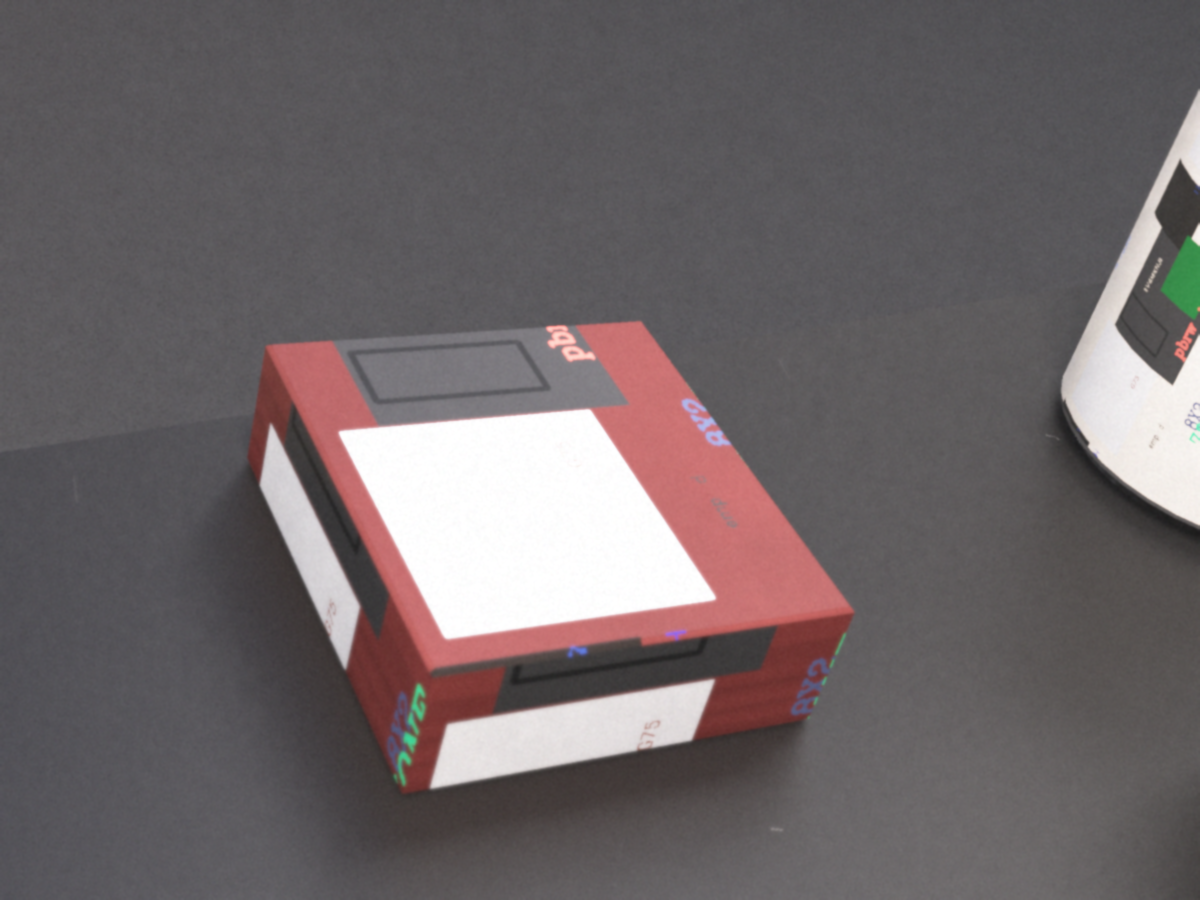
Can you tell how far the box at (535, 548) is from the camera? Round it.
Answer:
approximately 30 cm
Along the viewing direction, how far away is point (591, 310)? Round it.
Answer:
approximately 180 cm
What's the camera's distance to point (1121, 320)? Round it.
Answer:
approximately 40 cm
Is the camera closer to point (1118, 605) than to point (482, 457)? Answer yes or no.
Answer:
no
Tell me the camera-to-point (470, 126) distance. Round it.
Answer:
approximately 203 cm
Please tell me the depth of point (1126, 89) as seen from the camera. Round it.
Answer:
approximately 256 cm
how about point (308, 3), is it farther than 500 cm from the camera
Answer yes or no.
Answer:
no
